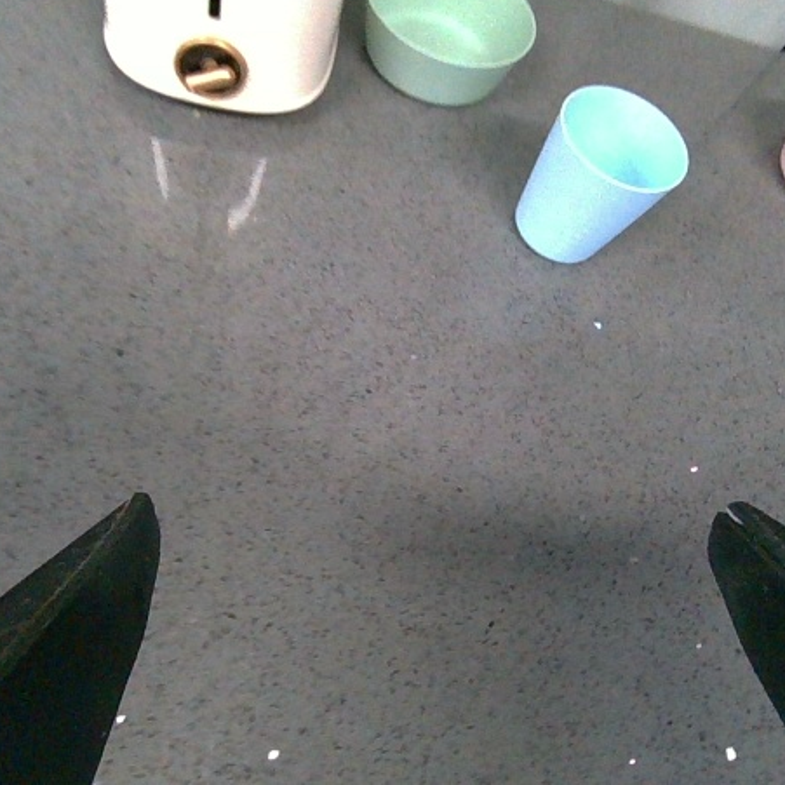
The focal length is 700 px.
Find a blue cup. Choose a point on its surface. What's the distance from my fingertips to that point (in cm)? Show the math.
Where the fingertips would meet: pixel (427, 523), depth ≈ 10.2 cm
Blue cup: pixel (613, 157), depth ≈ 41.9 cm
Forward = object depth - fingertip depth = 41.9 - 10.2 = 31.7 cm
Right of the fingertips ≈ 14.1 cm
Down from the fingertips ≈ -15.4 cm
Total distance = √(forward² + right² + down²) = √(31.7² + 14.1² + (-15.4)²) = 38.0 cm
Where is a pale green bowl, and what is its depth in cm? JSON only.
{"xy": [449, 23], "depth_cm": 51.6}
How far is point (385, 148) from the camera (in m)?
0.446
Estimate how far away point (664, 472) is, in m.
0.380
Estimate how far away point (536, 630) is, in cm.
31.9
